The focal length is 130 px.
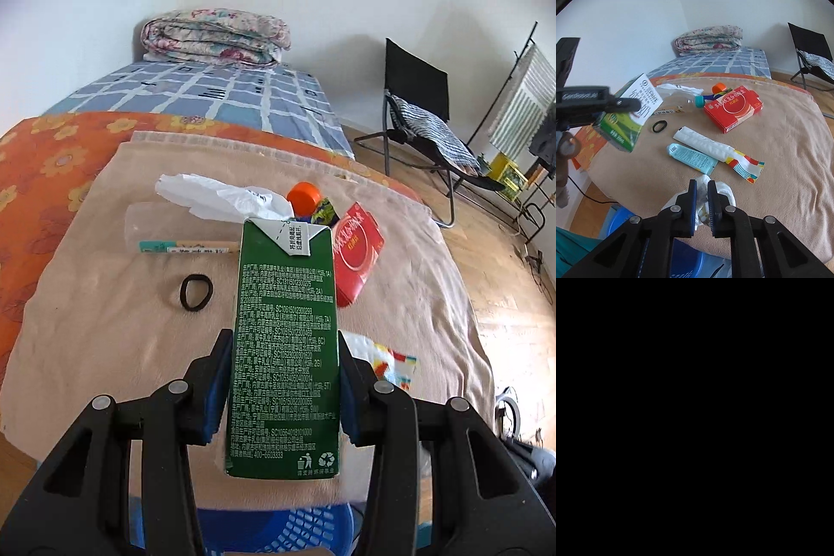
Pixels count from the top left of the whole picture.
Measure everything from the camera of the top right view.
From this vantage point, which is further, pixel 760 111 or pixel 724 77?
pixel 724 77

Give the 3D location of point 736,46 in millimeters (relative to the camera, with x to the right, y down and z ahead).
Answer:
(413, -961, 1066)

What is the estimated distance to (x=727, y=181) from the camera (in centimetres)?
20.9

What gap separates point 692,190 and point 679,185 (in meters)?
0.136

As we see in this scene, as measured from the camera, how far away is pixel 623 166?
11.05 inches

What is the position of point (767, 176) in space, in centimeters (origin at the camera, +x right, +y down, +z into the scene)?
(12.7, 6.4, 19.8)

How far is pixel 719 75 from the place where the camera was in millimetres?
563

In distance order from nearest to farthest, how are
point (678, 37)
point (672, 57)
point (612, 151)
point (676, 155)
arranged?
point (676, 155) < point (612, 151) < point (678, 37) < point (672, 57)

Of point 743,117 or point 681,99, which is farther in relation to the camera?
point 681,99

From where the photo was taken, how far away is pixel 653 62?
3.572 ft

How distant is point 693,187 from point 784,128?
0.276m

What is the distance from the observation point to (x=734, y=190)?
0.196 m

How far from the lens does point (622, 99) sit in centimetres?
13.7

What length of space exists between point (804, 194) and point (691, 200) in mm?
213

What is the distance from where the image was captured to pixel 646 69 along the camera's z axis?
103.7 centimetres

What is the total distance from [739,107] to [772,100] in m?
0.149

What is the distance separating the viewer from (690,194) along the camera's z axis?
90 mm
